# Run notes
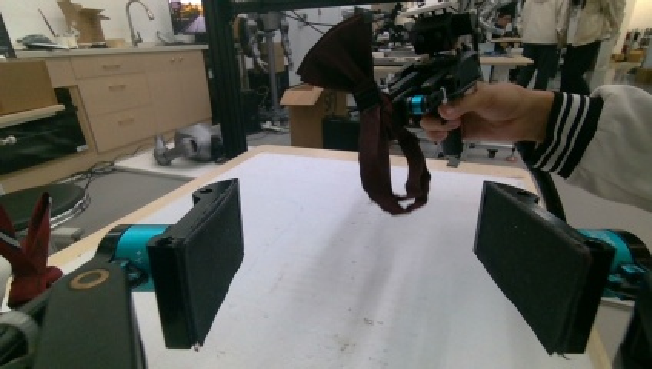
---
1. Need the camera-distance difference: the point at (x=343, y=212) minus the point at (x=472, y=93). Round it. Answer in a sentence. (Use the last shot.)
The point at (x=343, y=212) is farther by 14cm.
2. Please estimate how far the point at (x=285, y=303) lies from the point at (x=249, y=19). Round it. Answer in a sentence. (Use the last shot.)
They're about 373cm apart.
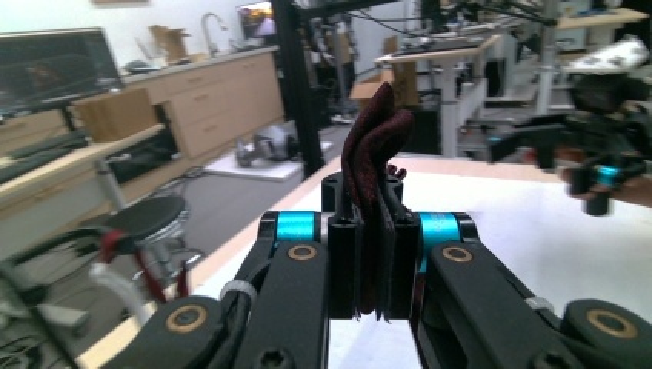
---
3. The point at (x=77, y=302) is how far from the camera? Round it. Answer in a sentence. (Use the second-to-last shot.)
I'd estimate 6cm.
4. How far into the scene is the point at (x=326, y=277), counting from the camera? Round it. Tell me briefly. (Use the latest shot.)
Roughly 6cm from the viewpoint.
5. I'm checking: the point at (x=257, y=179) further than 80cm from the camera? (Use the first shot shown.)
no
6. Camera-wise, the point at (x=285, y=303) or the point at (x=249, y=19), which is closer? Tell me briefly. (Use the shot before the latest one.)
the point at (x=285, y=303)
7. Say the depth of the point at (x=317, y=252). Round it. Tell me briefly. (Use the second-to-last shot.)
Maybe 38cm.
